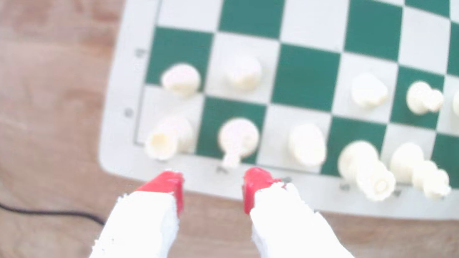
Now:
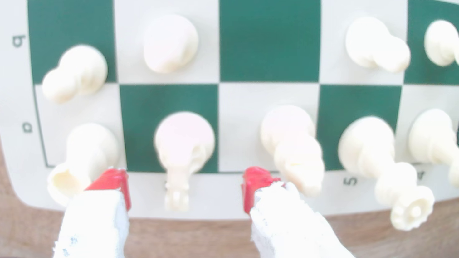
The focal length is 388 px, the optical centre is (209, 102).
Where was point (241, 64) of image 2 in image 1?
[285, 93]
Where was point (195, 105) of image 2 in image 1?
[251, 116]
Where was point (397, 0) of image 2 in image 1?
[390, 67]
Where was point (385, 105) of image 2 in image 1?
[374, 135]
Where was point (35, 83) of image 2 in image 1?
[145, 83]
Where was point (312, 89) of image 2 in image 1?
[326, 117]
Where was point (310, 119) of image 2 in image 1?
[322, 137]
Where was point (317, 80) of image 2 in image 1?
[330, 111]
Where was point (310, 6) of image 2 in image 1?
[331, 64]
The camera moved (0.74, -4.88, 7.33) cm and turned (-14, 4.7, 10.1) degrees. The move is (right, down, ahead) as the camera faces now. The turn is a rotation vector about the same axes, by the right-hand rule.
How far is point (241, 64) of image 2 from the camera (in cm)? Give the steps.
Same point in image 1: (285, 93)
Lens distortion: small
With the camera's turn undone = (285, 93) rotated by (14, -4.7, -10.1) degrees = (243, -14)
Parallax in y = -14 - 64 = -78 px
Pixels from centre = -14 - 102 = -116 px
Depth = (focal length · move down - pixels from centre · move ahead) / parallax = (388 · (-4.88) - (-116) · 7.33) / (-78) = (-1893.44 - (-850.28)) / (-78) = -1043.16 / (-78) = 13.4 cm
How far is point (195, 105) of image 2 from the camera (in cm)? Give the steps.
Same point in image 1: (251, 116)
Lens distortion: small
With the camera's turn undone = (251, 116) rotated by (14, -4.7, -10.1) degrees = (213, 16)
Parallax in y = 16 - 105 = -89 px
Pixels from centre = 16 - 102 = -86 px
Depth = (focal length · move down - pixels from centre · move ahead) / parallax = (388 · (-4.88) - (-86) · 7.33) / (-89) = (-1893.44 - (-630.38)) / (-89) = -1263.06 / (-89) = 14.2 cm
